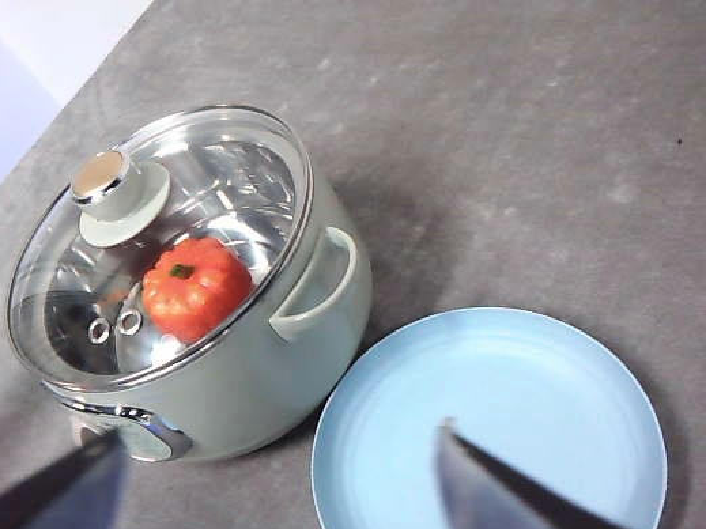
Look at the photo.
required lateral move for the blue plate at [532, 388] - right
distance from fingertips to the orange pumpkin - 29.6 cm
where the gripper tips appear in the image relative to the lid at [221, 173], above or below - below
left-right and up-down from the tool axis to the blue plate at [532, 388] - right 15.8 cm, down 10.5 cm
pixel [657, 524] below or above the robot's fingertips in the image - below
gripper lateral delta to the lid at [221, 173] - left 4.6 cm
